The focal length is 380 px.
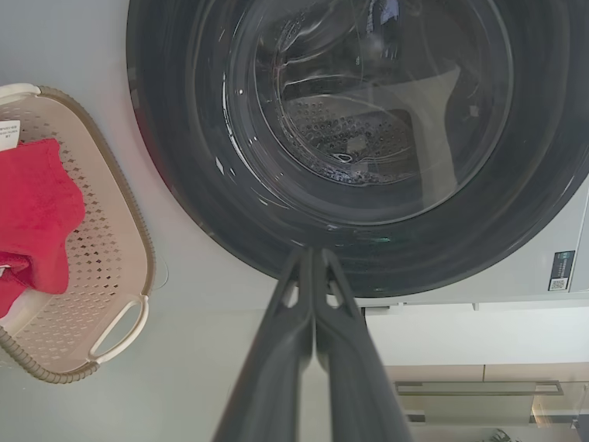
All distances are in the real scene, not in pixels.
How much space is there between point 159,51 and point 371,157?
0.234 m

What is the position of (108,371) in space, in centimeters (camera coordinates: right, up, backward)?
(-31.5, -25.6, -65.3)

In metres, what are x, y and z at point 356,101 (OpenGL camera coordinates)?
(0.066, 0.124, -0.393)

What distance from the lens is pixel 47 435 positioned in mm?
517

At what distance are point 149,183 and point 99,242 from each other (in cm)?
10.0

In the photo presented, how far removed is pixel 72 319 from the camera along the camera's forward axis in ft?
1.533

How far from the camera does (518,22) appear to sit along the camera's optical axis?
0.984 feet

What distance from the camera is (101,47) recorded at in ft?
1.146

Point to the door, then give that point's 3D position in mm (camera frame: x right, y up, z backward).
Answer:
(375, 98), at (83, 125, -385)

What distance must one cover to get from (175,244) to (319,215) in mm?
177

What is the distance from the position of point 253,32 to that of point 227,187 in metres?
0.160

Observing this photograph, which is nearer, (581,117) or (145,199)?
(581,117)

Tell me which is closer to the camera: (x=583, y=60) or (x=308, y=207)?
(x=583, y=60)

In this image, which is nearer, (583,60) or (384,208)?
(583,60)

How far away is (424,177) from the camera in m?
0.408

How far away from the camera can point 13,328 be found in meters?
0.454

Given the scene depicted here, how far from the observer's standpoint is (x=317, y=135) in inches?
16.45

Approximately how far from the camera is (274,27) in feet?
1.150
